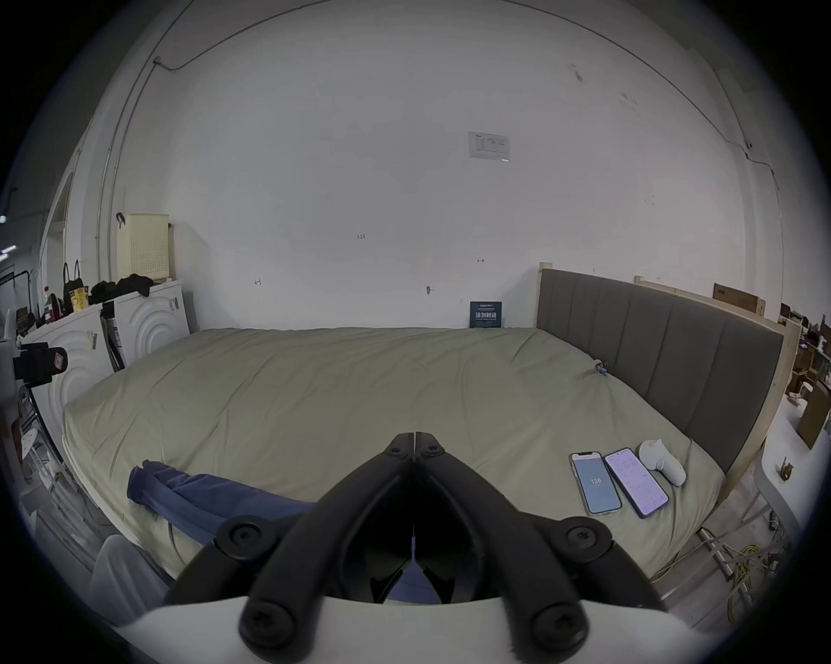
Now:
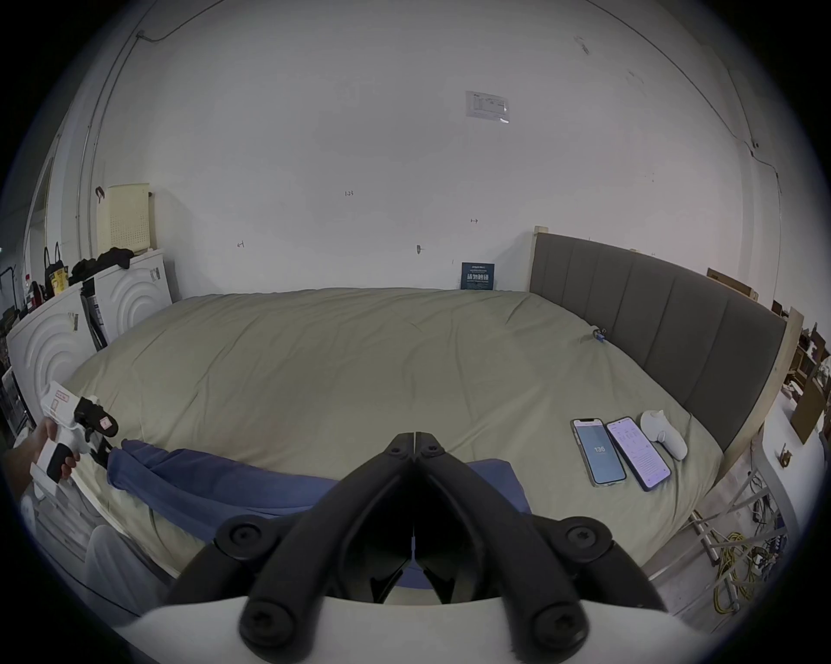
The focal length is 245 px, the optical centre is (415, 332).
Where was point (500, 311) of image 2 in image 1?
[507, 349]
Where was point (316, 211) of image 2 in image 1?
[330, 252]
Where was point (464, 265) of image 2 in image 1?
[472, 304]
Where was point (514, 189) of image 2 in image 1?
[519, 228]
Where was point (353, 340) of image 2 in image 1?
[366, 380]
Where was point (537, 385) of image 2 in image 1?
[538, 421]
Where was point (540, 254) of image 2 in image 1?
[545, 290]
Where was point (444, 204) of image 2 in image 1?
[452, 245]
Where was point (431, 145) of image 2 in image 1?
[437, 188]
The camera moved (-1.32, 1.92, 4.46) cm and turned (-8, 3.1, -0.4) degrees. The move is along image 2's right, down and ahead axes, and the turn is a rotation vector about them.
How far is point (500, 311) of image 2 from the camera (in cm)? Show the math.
Match in image 1: (507, 349)
Lens distortion: small
Without the rotation = (507, 349) rotated by (8, -3.1, 0.4) degrees = (492, 315)
Shift in x = 492 - 500 = -8 px, too small to triangulate
Depth by eye ~ 86.0 cm
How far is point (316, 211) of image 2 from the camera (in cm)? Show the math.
Match in image 1: (330, 252)
Lens distortion: too large to triangulate
Depth by eye ~ 105.7 cm
